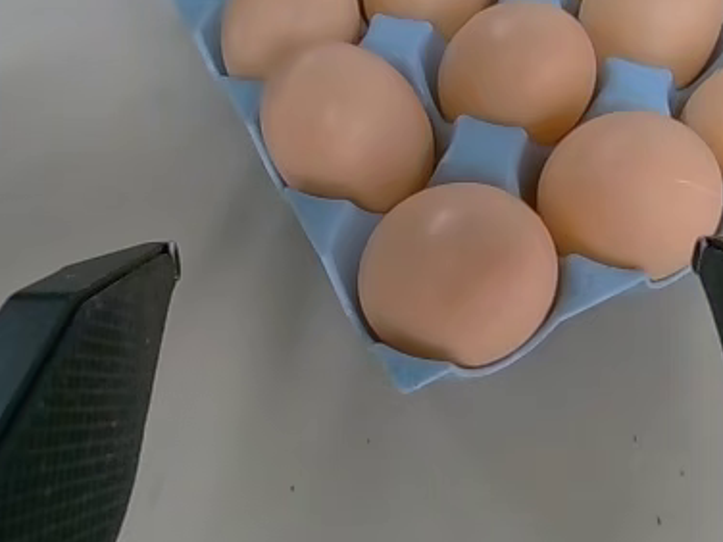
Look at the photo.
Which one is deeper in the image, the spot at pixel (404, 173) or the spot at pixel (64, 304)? The spot at pixel (404, 173).
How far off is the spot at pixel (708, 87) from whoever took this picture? 0.184 m.
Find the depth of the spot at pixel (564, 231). 0.168 m.
